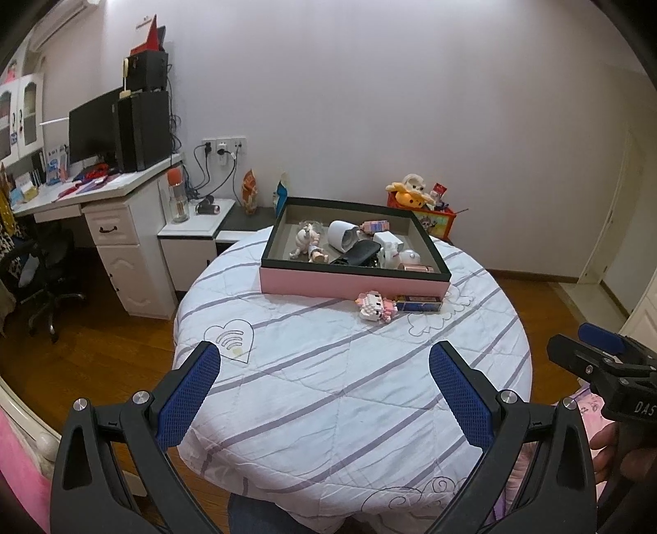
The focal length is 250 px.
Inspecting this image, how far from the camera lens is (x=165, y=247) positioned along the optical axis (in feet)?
3.439

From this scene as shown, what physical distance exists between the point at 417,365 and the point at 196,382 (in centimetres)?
27.4

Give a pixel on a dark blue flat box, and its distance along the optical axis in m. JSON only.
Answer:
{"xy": [419, 304], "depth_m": 0.358}

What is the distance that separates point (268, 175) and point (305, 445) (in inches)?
50.88

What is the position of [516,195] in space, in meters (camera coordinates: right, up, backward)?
(1.356, 0.518, -1.324)

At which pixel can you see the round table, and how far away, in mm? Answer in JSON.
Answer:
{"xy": [329, 390], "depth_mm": 253}

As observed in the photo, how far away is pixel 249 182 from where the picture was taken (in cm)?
118.3

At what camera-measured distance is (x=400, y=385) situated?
0.261 metres

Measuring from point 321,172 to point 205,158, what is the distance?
0.638m

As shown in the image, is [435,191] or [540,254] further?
[540,254]

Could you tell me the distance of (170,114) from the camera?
0.995m

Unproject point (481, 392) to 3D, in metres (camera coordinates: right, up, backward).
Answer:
(0.054, -0.042, -0.066)

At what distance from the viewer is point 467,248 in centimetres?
158.7

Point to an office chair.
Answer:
(37,279)

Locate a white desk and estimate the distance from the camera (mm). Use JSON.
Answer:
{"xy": [123, 193], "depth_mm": 719}

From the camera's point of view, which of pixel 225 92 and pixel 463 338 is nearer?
pixel 463 338

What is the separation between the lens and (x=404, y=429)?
217 millimetres

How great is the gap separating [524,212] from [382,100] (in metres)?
1.326

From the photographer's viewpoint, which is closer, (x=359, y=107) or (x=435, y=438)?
(x=435, y=438)

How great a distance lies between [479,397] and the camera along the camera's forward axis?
6.5cm

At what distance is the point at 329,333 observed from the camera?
0.320 meters
